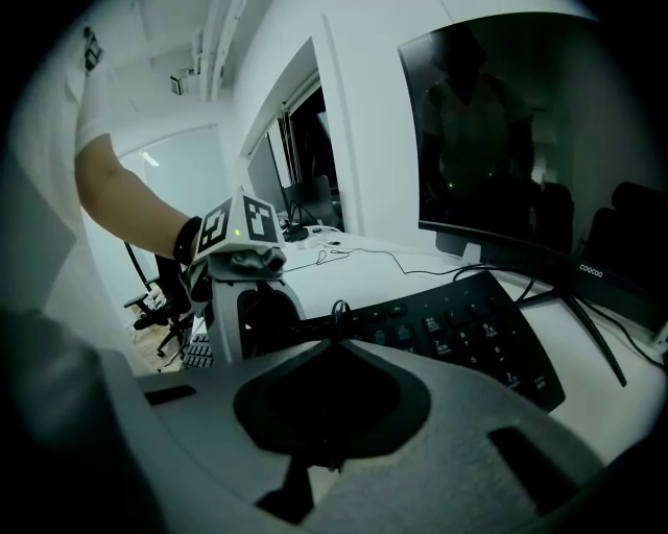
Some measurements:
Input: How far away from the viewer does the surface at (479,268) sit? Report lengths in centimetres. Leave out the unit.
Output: 27.9
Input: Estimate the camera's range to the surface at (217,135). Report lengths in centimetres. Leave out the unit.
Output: 166.1
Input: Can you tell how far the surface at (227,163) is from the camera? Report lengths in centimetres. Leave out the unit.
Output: 189.4
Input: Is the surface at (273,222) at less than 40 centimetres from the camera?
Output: Yes.
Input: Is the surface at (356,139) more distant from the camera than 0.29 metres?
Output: Yes.
